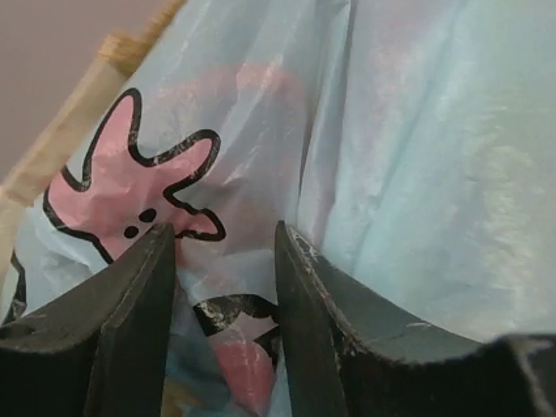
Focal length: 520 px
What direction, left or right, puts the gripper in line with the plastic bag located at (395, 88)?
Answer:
Confirmed: right.
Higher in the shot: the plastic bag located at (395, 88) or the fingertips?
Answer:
In the shot, the plastic bag located at (395, 88) appears higher than the fingertips.
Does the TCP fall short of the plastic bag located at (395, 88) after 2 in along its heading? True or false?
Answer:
false
